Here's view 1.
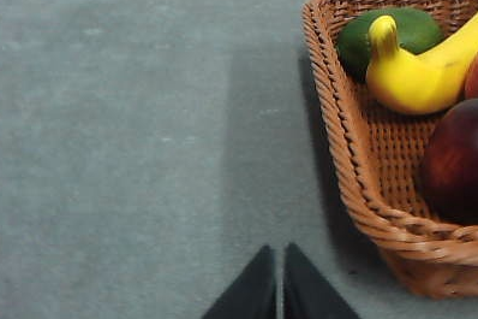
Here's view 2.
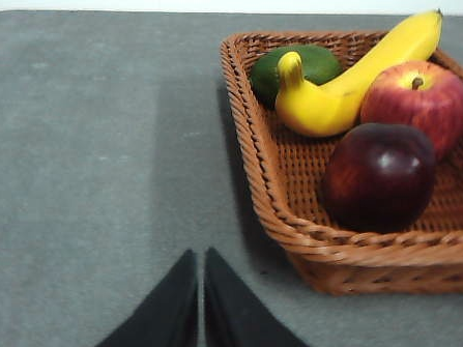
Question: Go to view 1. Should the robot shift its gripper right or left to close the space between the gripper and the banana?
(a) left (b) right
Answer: b

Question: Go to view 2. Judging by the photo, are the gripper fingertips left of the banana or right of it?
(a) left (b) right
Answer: a

